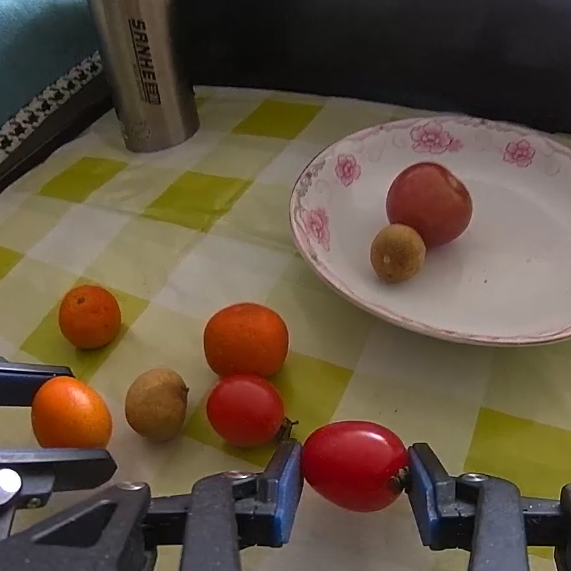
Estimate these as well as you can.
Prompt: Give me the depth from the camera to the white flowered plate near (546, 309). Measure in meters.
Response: It's about 0.215 m away.

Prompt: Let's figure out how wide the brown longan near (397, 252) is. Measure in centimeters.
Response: I'd say 2.6 cm.

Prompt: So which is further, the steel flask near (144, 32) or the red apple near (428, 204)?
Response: It's the steel flask.

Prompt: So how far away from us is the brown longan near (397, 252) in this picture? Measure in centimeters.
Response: The depth is 22.1 cm.

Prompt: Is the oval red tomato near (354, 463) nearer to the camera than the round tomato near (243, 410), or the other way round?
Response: Pretty sure it's the oval red tomato.

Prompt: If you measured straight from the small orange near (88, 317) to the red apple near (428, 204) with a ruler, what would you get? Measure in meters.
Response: Looks like 0.168 m.

